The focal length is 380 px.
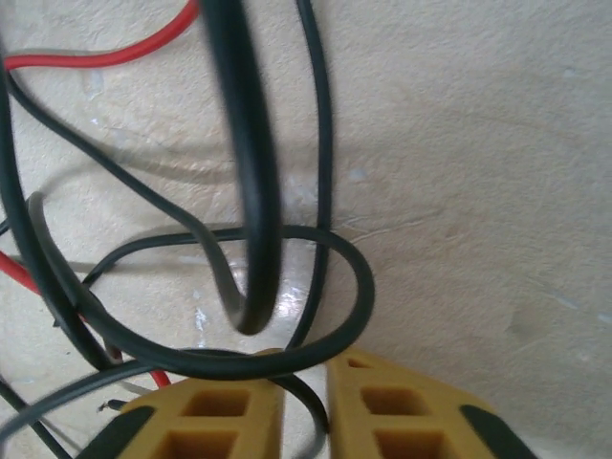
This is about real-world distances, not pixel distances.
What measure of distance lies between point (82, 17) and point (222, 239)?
0.072 meters

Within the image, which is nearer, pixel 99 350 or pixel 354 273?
pixel 99 350

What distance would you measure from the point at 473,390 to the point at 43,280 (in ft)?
0.301

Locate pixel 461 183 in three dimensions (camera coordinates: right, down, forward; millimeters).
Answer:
(33, -9, 78)

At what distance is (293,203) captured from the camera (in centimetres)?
9.3

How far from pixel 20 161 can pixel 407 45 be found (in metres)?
0.128

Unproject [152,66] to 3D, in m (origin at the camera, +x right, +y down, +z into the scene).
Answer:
(-0.040, -0.042, 0.099)

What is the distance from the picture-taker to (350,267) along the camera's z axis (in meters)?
0.091

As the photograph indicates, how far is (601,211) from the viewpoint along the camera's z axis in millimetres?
70

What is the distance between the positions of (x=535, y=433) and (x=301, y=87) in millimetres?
95

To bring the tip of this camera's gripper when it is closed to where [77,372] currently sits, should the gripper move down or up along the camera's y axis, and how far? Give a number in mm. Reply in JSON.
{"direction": "down", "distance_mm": 22}

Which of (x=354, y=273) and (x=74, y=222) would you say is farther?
(x=74, y=222)

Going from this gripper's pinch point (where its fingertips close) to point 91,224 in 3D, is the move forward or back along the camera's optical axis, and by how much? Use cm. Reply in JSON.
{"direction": "forward", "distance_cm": 2.7}

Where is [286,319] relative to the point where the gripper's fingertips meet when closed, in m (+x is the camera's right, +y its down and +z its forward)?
(-0.005, -0.009, 0.008)

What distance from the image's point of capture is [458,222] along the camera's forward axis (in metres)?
0.080

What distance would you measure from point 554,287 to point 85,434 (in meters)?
0.174

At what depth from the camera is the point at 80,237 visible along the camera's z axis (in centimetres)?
12.4

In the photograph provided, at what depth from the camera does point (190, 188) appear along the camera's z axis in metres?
0.103

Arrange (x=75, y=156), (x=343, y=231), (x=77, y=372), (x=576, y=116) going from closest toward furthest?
(x=576, y=116)
(x=343, y=231)
(x=75, y=156)
(x=77, y=372)

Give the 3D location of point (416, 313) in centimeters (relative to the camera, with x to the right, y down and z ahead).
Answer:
(2.6, 2.0, 8.8)

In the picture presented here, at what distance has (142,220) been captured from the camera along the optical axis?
0.112m

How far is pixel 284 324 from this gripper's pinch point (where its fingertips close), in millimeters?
13

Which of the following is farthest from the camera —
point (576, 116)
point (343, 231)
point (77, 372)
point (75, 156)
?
point (77, 372)

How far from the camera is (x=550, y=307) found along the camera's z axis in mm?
77

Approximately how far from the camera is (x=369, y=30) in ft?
0.254

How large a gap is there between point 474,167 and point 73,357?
0.498ft

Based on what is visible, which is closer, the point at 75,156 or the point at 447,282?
the point at 447,282
